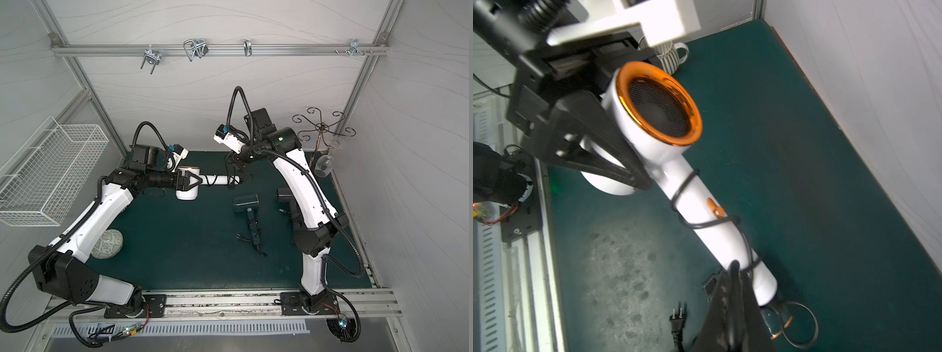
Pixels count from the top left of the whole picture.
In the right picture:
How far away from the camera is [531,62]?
0.122 meters

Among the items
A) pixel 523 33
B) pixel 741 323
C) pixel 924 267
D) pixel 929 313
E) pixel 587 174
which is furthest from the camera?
pixel 924 267

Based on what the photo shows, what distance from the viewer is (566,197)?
1.661ft

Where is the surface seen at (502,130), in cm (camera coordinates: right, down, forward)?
(-52.8, -11.2, 58.2)

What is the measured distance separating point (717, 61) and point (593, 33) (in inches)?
22.10

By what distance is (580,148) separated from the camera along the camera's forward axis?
15.6cm

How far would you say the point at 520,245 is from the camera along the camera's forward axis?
47.3cm

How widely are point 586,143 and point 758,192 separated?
0.383 meters

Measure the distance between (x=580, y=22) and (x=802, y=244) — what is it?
1.552ft

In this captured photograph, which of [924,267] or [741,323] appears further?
[924,267]

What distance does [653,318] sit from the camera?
40.3 cm

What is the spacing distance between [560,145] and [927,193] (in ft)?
1.998

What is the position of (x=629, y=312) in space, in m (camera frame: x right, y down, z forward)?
(-0.148, 0.247, 0.411)

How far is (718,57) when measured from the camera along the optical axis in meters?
0.630

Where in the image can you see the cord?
[703,225]

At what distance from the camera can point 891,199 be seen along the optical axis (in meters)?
0.438

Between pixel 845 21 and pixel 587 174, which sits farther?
pixel 845 21

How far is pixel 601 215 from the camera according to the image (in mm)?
483
